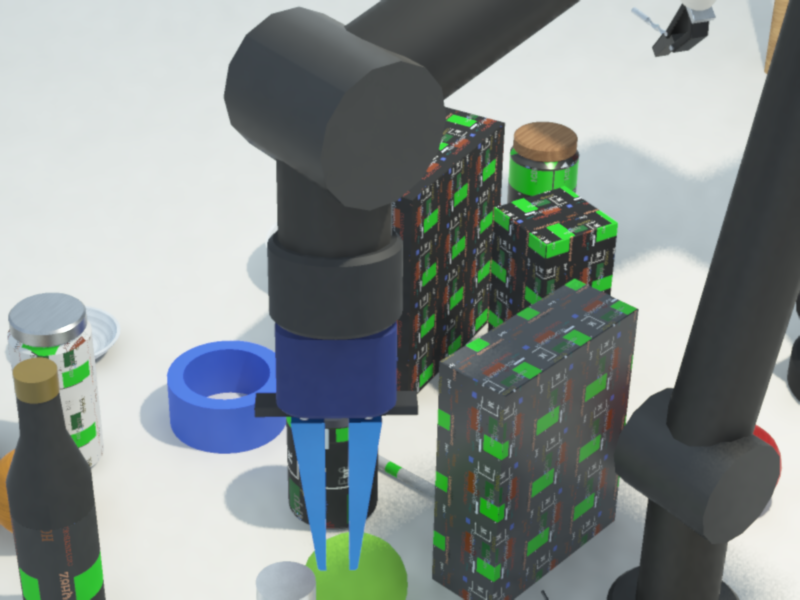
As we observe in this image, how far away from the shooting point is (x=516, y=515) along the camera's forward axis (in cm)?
119.1

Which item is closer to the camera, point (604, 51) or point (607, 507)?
point (607, 507)

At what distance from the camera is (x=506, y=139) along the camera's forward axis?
1.901m

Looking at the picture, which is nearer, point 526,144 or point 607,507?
point 607,507

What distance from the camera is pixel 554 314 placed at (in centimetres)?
120.1

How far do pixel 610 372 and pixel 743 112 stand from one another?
2.789ft

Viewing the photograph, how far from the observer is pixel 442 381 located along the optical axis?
1154mm

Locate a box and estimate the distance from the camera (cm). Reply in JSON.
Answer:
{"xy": [530, 441], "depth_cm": 116.4}

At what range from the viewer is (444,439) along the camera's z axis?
1.179 metres

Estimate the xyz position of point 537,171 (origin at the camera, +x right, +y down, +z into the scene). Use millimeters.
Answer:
(135, -126, 1578)

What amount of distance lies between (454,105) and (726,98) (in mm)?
341

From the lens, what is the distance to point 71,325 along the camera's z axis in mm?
1286

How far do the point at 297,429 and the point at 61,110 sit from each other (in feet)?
3.868

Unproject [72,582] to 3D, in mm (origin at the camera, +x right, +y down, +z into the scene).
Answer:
(-236, 203, 1158)

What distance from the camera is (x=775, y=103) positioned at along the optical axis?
0.994 meters

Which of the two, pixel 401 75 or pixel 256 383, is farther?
pixel 256 383

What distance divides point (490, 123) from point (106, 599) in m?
0.545

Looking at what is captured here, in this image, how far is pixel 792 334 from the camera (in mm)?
1560
